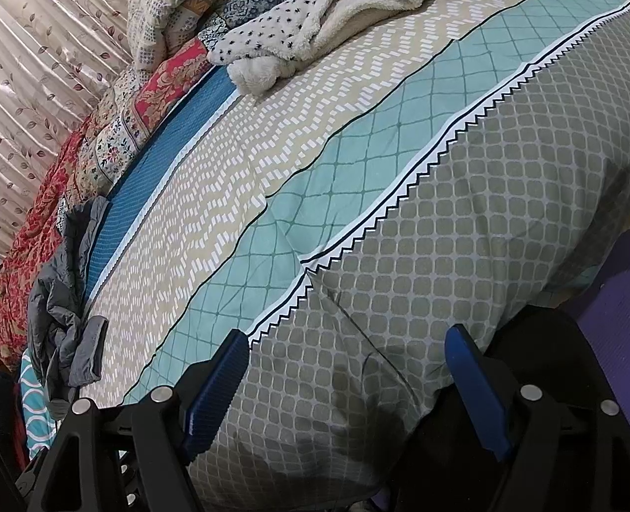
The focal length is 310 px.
Of the two, pixel 425,51 and pixel 245,30, the farther is pixel 245,30.
Of the two, pixel 363,211 and pixel 94,144, the farther is pixel 94,144.
Of the two, pixel 316,299 and pixel 552,226, the farther is pixel 316,299.
The depth of pixel 564,140 is 125mm.
In the real scene, pixel 564,140 and pixel 94,144 are separated by 997mm, point to point.
